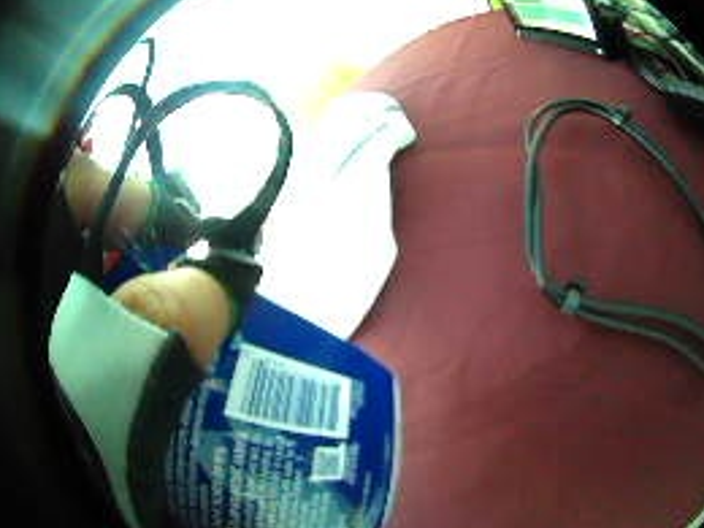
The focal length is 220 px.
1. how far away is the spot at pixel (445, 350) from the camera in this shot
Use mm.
Approx. 103 mm
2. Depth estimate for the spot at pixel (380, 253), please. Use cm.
Approx. 14.2 cm
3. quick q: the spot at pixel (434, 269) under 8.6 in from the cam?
Yes
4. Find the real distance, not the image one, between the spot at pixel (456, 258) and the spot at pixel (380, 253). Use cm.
Approx. 4.8 cm
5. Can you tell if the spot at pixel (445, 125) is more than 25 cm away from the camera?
No
